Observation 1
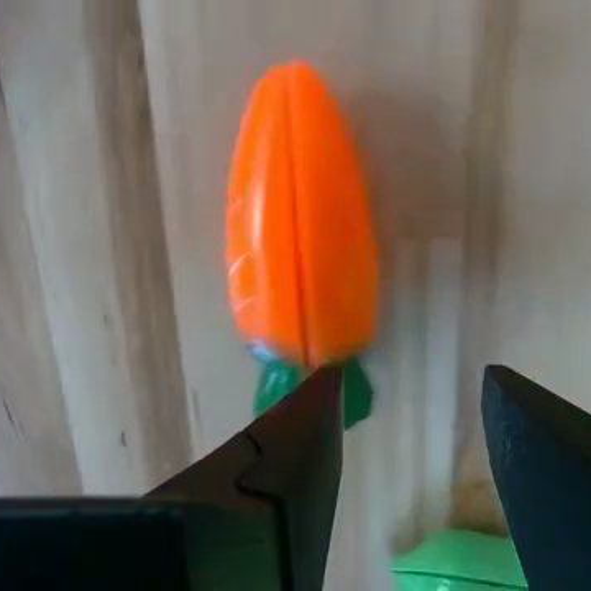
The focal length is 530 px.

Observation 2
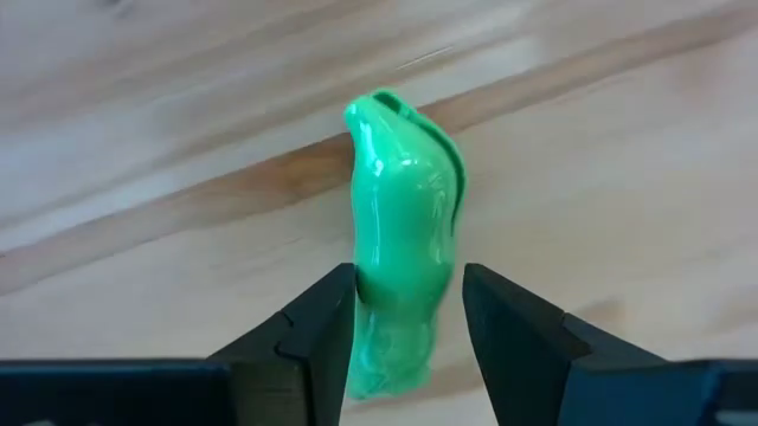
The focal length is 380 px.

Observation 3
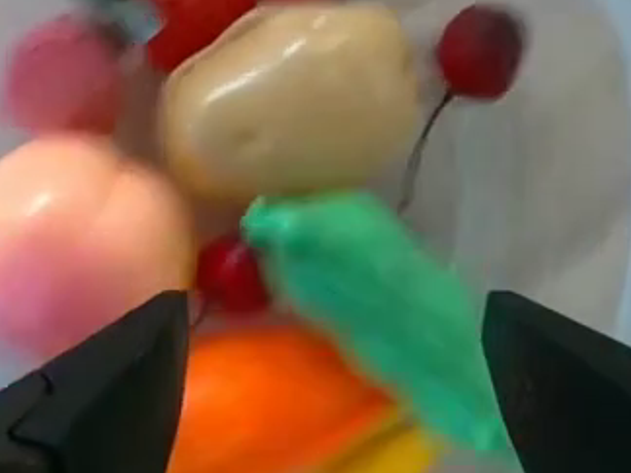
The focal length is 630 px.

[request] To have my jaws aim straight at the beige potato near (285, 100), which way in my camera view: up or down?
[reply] up
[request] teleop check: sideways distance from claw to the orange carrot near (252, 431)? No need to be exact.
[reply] 19 mm left
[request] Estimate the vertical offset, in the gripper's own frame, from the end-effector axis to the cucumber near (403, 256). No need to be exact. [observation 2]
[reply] 13 mm up
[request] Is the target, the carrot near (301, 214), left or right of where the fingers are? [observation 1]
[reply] left
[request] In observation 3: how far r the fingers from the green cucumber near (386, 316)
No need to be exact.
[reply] around 26 mm
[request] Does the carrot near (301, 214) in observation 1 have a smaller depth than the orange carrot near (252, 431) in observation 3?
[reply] yep
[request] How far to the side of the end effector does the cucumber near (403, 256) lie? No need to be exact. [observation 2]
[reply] 5 mm left
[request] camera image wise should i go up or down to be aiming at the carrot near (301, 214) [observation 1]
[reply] up
